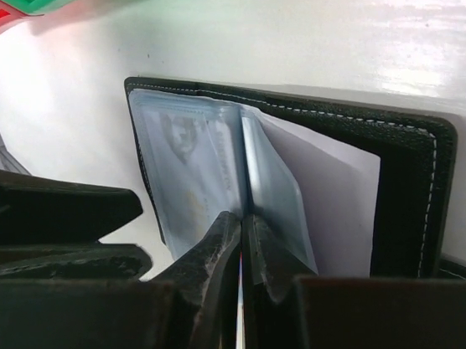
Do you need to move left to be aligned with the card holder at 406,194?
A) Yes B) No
B)
